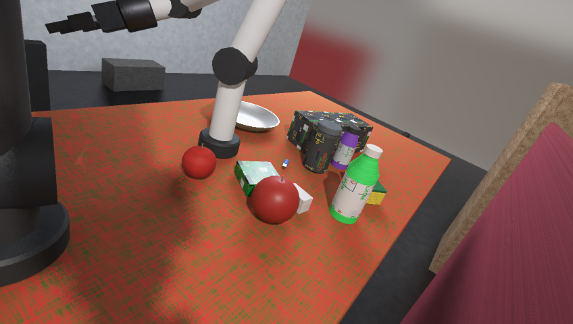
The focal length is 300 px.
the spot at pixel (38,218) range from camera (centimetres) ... 33.4
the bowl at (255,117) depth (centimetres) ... 89.3
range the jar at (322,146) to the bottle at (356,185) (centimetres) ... 16.5
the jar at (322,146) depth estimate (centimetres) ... 67.7
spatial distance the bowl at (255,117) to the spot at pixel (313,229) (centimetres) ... 46.0
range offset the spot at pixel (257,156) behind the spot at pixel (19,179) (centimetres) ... 42.6
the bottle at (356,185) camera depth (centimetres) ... 53.6
